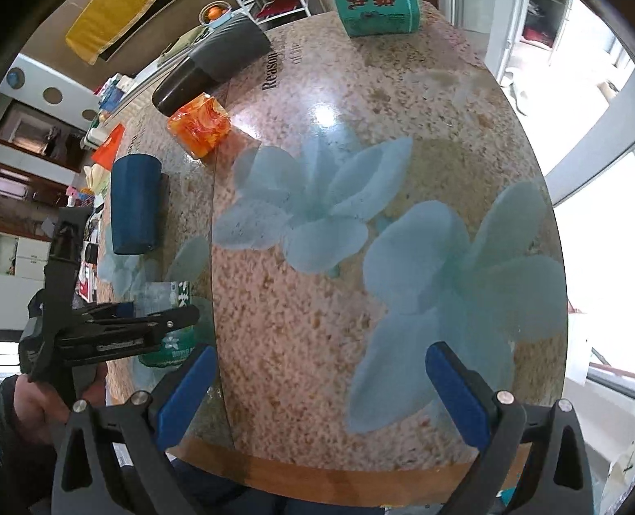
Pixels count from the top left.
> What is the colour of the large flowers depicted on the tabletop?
Pale blue
> What distance separates the round speckled table @ [361, 96] from the camera?
Approximately 213 millimeters
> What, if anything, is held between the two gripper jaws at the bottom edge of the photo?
Nothing; the jaws are open
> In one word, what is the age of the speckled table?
Unknown
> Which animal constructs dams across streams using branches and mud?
The beaver
> Estimate how far the point at [373, 399] lies from the dark blue cup @ [134, 202] in the physical scene.
Approximately 322 millimeters
